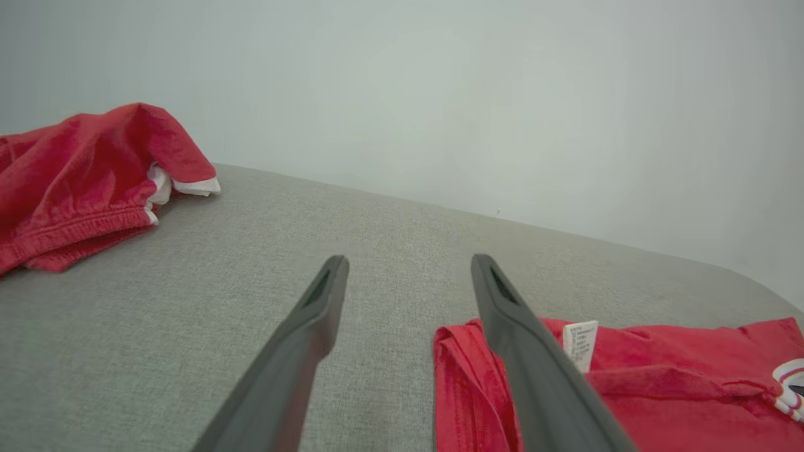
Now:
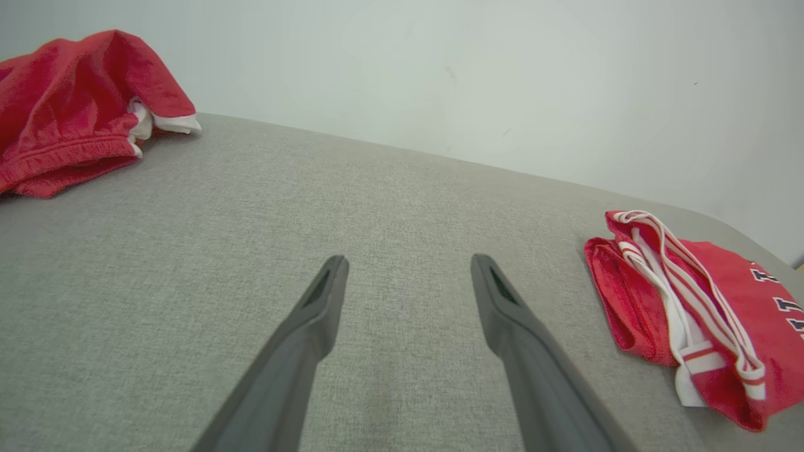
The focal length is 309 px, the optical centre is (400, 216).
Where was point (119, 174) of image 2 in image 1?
[133, 243]
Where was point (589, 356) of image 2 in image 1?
out of view
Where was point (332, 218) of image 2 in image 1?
[350, 300]
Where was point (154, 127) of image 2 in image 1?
[173, 190]
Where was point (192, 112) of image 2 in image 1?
[212, 175]
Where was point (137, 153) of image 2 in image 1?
[153, 221]
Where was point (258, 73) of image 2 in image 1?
[280, 121]
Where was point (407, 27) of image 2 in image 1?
[427, 79]
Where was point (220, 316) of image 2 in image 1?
hidden
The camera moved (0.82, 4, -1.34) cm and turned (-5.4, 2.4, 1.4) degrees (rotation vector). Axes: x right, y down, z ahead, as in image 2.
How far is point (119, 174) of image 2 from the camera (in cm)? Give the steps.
In image 1: (133, 243)
Lens distortion: too large to triangulate
Depth by eye: about 24.2 cm
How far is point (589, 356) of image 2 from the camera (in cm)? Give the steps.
In image 1: out of view, so can't triangulate
Depth by eye: about 19.0 cm
